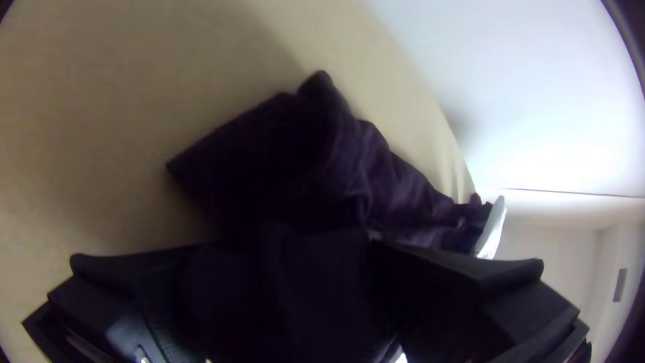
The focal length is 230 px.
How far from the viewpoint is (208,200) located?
0.310 ft

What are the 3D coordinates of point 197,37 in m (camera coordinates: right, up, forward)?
(-0.054, 0.074, 0.090)

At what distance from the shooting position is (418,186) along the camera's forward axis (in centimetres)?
21.0

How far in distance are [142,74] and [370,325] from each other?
0.142 meters

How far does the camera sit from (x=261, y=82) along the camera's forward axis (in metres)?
0.116

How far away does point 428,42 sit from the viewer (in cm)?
32.4

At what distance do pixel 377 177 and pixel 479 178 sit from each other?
1.003 m

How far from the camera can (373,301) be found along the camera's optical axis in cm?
8.1

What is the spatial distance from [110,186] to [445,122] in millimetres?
432

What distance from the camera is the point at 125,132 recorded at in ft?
0.245

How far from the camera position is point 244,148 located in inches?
3.90

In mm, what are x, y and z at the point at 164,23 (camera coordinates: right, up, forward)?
(-69, 80, 77)

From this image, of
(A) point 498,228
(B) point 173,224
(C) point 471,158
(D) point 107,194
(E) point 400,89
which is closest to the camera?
(D) point 107,194

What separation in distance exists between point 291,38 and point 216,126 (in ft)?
0.255

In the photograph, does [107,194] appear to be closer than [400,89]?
Yes

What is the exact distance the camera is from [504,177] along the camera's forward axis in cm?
71.5

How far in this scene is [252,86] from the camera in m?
0.113

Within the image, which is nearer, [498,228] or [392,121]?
[392,121]

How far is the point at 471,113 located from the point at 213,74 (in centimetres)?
62.3

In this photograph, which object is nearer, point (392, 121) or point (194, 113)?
point (194, 113)

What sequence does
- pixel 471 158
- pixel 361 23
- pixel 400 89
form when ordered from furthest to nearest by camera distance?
pixel 471 158 → pixel 400 89 → pixel 361 23

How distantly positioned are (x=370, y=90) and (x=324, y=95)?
80 mm

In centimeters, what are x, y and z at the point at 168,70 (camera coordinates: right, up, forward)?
(-6.4, 5.3, 8.3)
